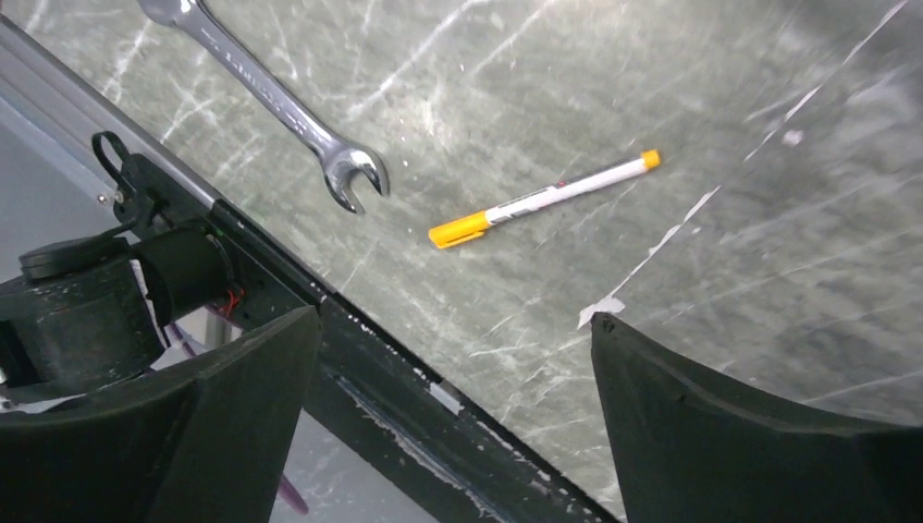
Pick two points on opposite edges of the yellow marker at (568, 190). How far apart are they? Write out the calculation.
Actual size ≈ 14.3 cm
Edge pixels: (432, 241), (660, 157)
Apparent size = √((660 - 432)² + (241 - 157)²) = 243 px
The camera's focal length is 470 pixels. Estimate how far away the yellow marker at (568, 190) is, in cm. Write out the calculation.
Depth = focal length × actual size / apparent size = 470 × 14.3 / 243 = 27.7 cm
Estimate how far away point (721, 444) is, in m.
0.069
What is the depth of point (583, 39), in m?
0.239
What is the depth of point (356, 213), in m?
0.320
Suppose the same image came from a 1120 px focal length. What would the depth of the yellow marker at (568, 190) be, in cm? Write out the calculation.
Depth = focal length × actual size / apparent size = 1120 × 14.3 / 243 = 65.9 cm
